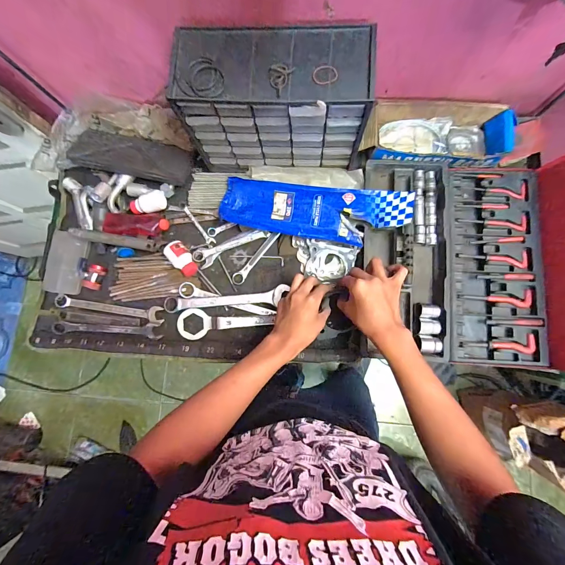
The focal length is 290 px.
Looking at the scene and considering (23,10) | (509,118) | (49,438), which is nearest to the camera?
(23,10)

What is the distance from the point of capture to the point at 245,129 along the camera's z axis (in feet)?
1.570

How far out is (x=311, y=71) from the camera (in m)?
0.409

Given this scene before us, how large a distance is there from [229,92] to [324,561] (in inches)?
20.33

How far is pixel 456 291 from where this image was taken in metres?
0.541

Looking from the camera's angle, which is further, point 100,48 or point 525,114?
point 525,114

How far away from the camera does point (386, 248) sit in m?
0.566

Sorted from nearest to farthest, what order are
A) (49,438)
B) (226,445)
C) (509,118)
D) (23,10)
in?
(226,445), (23,10), (509,118), (49,438)

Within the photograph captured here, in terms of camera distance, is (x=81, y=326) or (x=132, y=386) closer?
(x=81, y=326)

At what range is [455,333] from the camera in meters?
0.523

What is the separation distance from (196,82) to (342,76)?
0.207 meters

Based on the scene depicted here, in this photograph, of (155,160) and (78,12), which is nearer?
(78,12)

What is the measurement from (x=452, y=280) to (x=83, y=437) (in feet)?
4.831

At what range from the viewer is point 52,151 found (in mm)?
601

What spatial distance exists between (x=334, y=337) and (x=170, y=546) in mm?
409

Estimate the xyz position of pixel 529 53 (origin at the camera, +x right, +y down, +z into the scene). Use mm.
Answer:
(397, -368, 461)

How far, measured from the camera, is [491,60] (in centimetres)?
48.4

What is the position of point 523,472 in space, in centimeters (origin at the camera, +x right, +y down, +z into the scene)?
(95.1, 75.2, 113.5)

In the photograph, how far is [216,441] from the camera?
1.236ft

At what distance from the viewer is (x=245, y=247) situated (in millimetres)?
595

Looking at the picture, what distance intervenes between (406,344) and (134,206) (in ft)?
1.852

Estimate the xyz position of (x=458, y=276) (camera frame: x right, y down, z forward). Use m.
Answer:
(0.333, -0.011, 0.545)

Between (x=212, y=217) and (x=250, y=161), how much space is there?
13.7 cm
